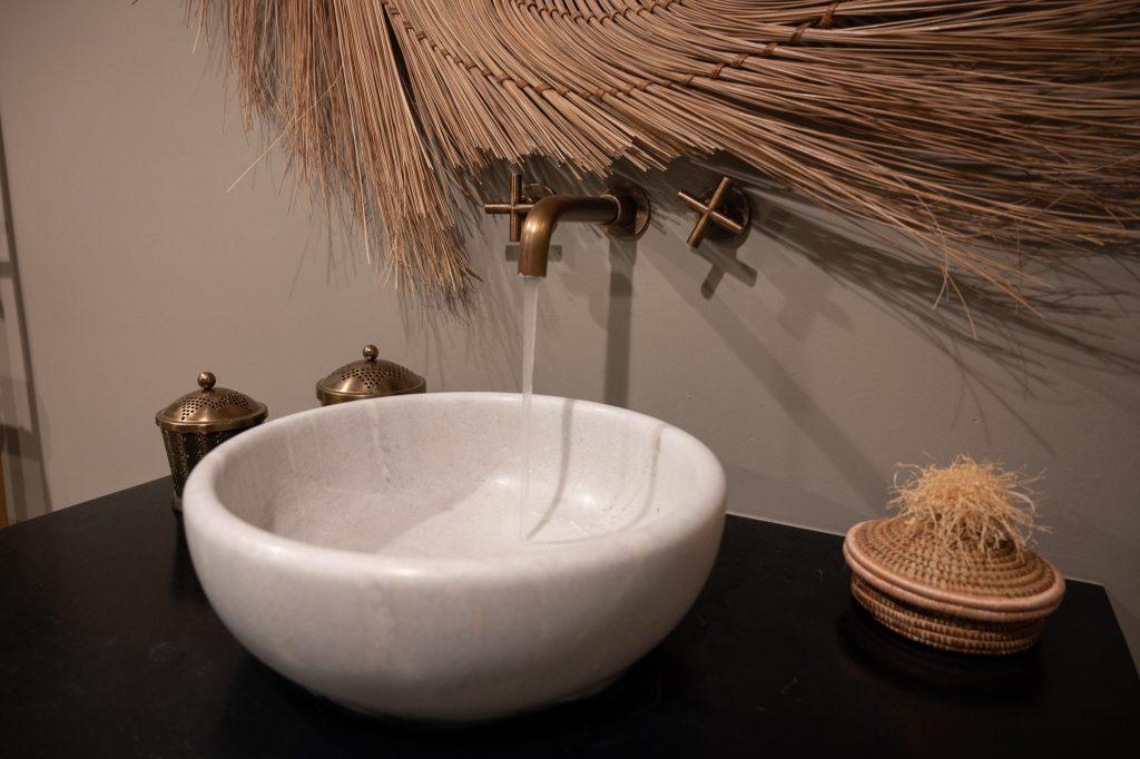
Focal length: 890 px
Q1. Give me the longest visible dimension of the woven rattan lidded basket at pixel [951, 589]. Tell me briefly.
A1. close to 16.7 centimeters

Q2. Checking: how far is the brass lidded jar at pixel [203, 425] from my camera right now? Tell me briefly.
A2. 94.8 centimeters, roughly.

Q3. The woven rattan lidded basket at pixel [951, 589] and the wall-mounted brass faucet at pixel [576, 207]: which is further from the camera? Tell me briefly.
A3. The wall-mounted brass faucet is further.

